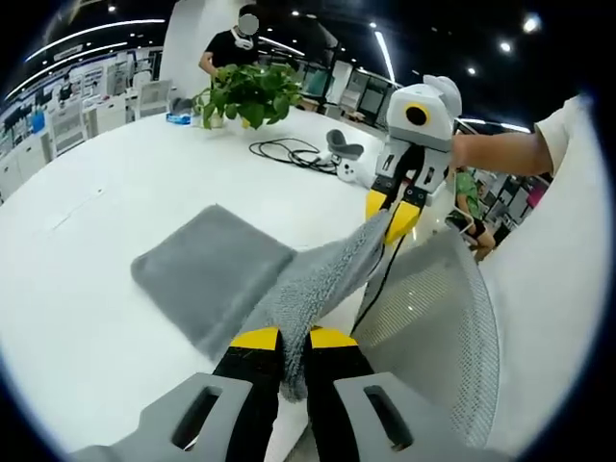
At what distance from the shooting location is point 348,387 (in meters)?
0.053

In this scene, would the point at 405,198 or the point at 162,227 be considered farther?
the point at 162,227

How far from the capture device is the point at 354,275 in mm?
142

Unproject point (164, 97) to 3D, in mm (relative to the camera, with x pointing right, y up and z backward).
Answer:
(-1826, 1809, -1762)

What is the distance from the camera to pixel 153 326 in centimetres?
18.5

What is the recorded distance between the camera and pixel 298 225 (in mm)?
398

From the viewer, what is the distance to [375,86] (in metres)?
4.474

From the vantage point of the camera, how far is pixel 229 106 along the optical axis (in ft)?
1.768

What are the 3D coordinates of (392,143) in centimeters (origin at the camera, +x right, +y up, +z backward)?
(11.5, 11.6, -22.4)

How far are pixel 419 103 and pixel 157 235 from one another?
417mm

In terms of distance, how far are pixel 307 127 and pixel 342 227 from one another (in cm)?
84.3

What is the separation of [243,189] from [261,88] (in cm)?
37.3

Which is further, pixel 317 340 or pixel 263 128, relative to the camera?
pixel 263 128

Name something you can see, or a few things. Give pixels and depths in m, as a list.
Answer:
- towel (217,274): 0.271 m

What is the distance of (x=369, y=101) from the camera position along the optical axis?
15.906 ft

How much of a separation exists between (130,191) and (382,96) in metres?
6.432

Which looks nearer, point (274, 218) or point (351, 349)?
point (351, 349)

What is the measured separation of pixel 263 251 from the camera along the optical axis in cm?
32.7
